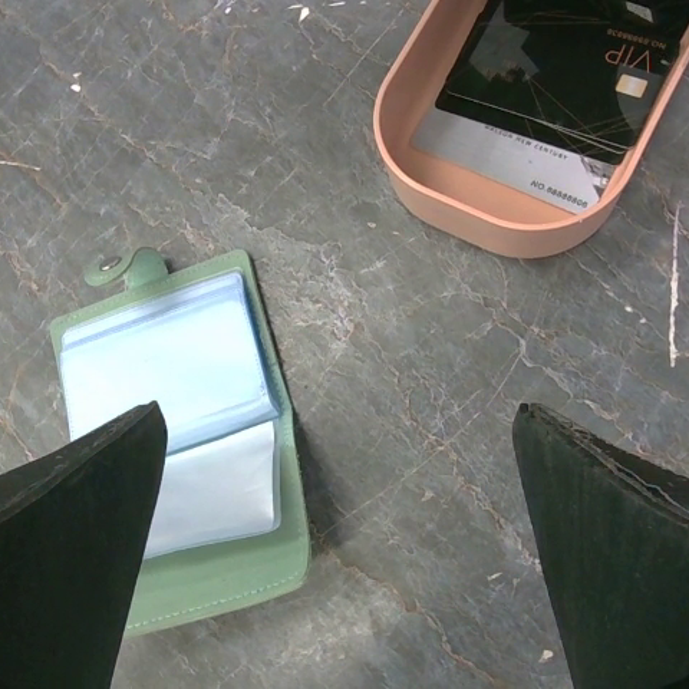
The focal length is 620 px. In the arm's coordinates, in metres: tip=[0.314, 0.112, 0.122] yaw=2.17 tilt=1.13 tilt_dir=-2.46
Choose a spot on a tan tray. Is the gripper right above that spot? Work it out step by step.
Tan tray: pixel (543, 236)
Where the gripper would land: (387, 448)
Error right in the picture ≈ 0.063 m
Error up in the picture ≈ 0.073 m
Picture right, in the arm's axes = (cos(yaw), sin(yaw)) = (cos(2.17), sin(2.17)) = (-0.564, 0.826)
Picture up, in the arm's axes = (-sin(yaw), cos(yaw)) = (-0.826, -0.564)
Move = error right × picture right + error up × picture up = 0.063 × (-0.564, 0.826) + 0.073 × (-0.826, -0.564) = (-0.096, 0.011) m
New position = tip + move = (0.314, 0.112) + (-0.096, 0.011) = (0.218, 0.123) m
Length of the move = √((-0.096)² + 0.011²) = 0.097 m
Lined up (within 0.02 m)? 0.097 ≥ 0.02, so no
